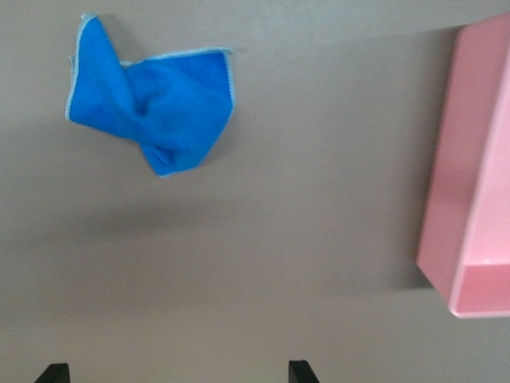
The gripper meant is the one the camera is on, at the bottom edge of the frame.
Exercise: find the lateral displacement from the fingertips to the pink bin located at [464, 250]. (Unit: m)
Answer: Right 0.294 meters
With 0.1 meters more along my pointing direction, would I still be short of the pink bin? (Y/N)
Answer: Y
